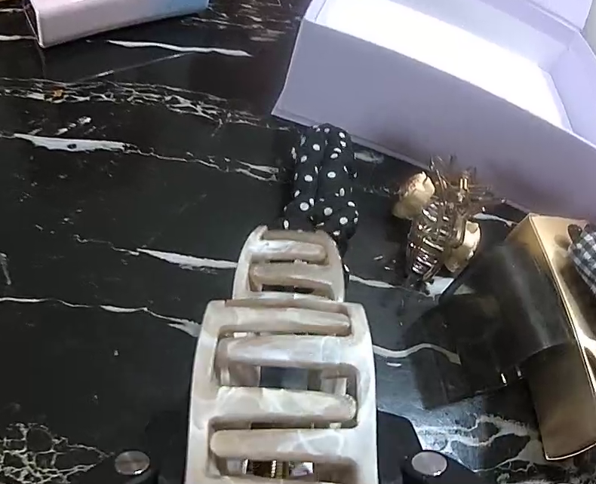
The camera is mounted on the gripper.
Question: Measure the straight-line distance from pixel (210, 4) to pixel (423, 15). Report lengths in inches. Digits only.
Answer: 7.5

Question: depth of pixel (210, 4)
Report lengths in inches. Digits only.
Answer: 12.0

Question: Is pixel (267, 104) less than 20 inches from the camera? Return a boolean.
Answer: True

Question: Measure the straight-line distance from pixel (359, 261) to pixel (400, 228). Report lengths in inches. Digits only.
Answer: 1.2

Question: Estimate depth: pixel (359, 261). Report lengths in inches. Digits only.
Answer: 7.7

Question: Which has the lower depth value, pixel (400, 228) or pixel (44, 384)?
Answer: pixel (44, 384)

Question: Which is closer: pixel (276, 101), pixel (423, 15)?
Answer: pixel (276, 101)

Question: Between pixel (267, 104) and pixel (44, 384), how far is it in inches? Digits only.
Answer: 7.1

